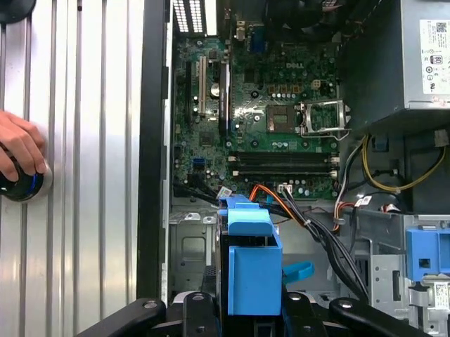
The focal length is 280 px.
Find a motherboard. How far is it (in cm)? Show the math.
Location: (242, 90)
Endpoints: (255, 183), (258, 26)
Apparent span = √((258 − 255)² + (183 − 26)²) = 157 px
Real span ≈ 22.5 cm
Depth = focal length × real span ÷ apparent span = 280 × 22.5 ÷ 157 = 40.1 cm
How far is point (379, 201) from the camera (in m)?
0.415
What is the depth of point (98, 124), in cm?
43.3
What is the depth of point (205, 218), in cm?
26.6
